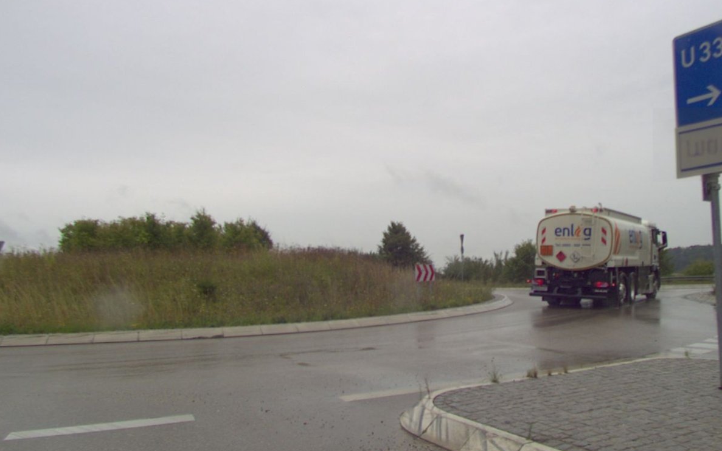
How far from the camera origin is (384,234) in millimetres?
49642

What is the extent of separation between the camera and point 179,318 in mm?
14027

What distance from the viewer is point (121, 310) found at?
46.7 feet

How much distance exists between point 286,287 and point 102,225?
8295 mm

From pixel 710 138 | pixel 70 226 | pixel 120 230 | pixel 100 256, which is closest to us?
pixel 710 138

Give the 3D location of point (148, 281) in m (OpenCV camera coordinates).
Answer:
(-5.77, 1.51, 16.86)

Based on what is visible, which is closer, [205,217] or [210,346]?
[210,346]

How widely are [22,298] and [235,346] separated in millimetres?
5757

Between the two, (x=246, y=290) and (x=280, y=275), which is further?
(x=280, y=275)

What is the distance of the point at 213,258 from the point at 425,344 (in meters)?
11.7

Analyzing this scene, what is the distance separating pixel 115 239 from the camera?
2185 centimetres

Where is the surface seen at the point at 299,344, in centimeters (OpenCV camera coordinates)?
(-110, 211, 1096)

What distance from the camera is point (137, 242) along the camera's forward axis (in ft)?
76.6

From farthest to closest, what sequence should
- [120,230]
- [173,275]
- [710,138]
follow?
[120,230] > [173,275] > [710,138]

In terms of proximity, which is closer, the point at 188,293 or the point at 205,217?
the point at 188,293

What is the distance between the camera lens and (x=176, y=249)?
71.8 feet

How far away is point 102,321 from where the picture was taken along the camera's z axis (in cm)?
1363

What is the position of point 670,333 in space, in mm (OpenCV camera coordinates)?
(3028, 1026, 5715)

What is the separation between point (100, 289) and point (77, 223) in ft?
25.6

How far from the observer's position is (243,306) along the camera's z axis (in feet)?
50.4

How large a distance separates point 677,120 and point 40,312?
552 inches

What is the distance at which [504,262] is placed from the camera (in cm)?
5088

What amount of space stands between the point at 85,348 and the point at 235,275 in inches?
269
